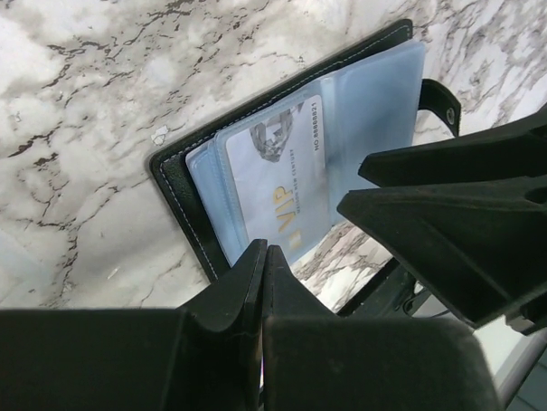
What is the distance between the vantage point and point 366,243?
27.9 centimetres

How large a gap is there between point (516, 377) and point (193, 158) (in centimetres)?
260.9

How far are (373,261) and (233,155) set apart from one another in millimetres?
200

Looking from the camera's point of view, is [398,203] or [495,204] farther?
[398,203]

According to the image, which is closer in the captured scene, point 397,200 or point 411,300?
point 397,200

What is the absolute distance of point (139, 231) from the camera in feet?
0.47

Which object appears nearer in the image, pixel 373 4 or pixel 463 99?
pixel 373 4

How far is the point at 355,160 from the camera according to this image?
0.20m

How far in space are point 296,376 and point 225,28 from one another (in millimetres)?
130

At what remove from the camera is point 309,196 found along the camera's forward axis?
188mm

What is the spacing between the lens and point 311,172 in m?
0.18

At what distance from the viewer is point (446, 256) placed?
0.15m

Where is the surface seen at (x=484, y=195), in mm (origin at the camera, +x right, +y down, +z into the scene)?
(79, -4, 131)

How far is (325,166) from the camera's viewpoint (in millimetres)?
187

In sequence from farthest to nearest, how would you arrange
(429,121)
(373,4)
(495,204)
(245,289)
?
1. (429,121)
2. (373,4)
3. (495,204)
4. (245,289)

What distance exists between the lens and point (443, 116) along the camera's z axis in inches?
8.27

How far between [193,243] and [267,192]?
41 mm

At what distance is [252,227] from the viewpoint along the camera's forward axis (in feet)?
0.56

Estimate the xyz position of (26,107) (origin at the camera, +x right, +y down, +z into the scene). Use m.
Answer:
(-0.071, -0.028, 0.103)

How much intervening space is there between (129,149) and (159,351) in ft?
0.36

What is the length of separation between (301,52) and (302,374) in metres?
0.15

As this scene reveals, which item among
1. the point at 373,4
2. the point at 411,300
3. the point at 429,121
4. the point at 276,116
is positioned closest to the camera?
the point at 276,116

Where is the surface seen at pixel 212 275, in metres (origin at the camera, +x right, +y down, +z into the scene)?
(-0.029, 0.034, 0.172)
